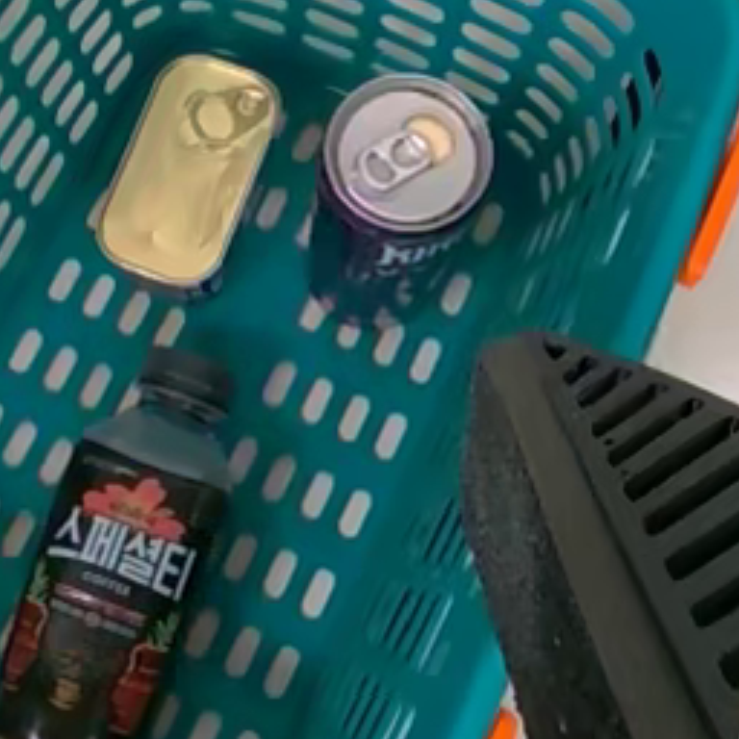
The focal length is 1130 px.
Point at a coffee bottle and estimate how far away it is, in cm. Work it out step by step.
Location: (114, 584)
Endpoints: (47, 536), (186, 586)
Size in the image = √((186 - 47)² + (586 - 536)²) = 148 px
True size ≈ 5.5 cm
Distance = focal length × true size / size in the image = 1130 × 5.5 / 148 = 42.0 cm
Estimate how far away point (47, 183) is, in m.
0.498
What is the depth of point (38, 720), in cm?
40.7
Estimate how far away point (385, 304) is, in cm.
45.7
